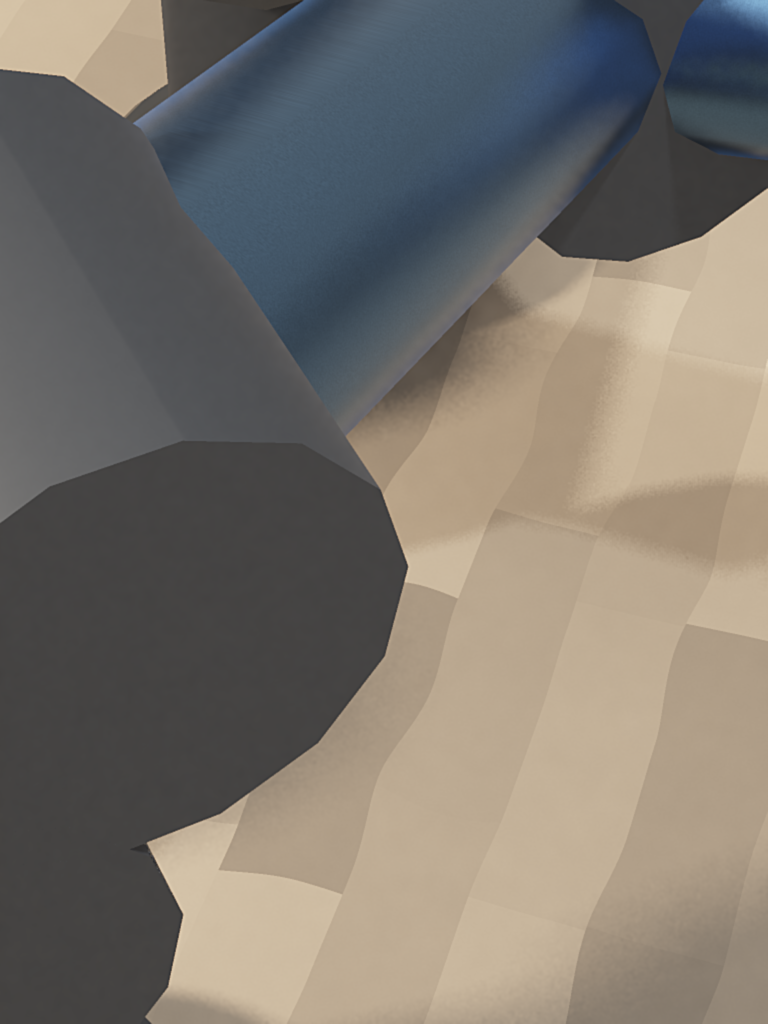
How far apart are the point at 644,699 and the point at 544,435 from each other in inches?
4.51

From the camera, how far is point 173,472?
1.386 feet

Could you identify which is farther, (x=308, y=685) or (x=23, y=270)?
(x=308, y=685)

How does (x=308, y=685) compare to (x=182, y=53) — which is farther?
(x=182, y=53)

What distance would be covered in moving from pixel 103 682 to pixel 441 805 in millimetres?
319

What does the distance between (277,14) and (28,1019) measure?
1.286 feet

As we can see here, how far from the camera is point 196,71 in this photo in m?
0.838

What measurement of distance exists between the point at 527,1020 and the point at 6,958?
0.813 feet

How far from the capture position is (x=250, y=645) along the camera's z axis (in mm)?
461

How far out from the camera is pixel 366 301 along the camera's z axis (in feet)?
1.704

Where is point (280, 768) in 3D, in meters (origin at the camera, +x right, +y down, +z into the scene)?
(-0.019, 0.048, 0.490)

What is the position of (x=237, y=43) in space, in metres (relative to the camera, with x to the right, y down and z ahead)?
(-0.046, -0.146, 0.819)

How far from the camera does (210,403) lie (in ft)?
1.411

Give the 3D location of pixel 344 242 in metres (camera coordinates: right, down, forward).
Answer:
(-0.008, -0.053, 0.517)

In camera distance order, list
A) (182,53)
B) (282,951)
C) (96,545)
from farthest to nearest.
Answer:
(182,53)
(282,951)
(96,545)

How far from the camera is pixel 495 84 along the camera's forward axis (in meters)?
0.580

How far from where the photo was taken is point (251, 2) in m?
0.784

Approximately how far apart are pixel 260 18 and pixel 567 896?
285mm

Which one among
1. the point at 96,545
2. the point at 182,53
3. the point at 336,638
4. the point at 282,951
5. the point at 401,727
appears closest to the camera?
the point at 96,545

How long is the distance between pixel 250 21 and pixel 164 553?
409 millimetres

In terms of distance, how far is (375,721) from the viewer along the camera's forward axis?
779 mm

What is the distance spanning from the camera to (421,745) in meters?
0.772

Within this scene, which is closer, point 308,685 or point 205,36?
point 308,685
